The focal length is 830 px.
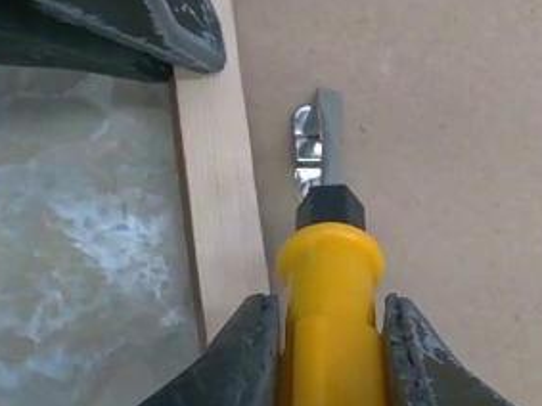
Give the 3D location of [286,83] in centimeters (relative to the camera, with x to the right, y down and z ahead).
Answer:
(0.4, -2.9, 20.0)

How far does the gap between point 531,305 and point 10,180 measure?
12.7cm

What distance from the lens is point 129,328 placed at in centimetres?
19.4

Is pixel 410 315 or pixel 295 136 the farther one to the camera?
pixel 295 136

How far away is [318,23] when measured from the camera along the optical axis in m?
0.20

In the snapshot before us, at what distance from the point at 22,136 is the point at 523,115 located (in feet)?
0.40

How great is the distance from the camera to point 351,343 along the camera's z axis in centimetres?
12.2

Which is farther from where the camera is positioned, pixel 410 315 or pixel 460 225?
pixel 460 225

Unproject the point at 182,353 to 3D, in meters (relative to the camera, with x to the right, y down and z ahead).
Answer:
(-0.020, 0.034, 0.195)

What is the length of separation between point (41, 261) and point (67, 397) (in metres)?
0.03

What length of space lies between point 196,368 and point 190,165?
8.1cm

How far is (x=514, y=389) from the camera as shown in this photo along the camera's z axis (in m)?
0.20

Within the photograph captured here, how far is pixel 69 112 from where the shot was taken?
199 millimetres

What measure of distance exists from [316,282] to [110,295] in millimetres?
75

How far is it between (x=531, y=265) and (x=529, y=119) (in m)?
0.04

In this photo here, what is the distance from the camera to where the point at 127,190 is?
198mm

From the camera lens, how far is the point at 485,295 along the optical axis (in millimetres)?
200

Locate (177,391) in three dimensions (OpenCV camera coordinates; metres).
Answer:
(-0.011, 0.022, 0.099)

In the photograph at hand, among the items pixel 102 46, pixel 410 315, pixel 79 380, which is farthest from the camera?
pixel 79 380

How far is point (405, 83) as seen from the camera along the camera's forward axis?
204 millimetres

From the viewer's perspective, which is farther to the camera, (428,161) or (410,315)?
(428,161)

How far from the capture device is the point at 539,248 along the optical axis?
203mm

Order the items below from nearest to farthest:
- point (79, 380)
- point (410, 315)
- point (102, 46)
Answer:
point (410, 315) < point (102, 46) < point (79, 380)
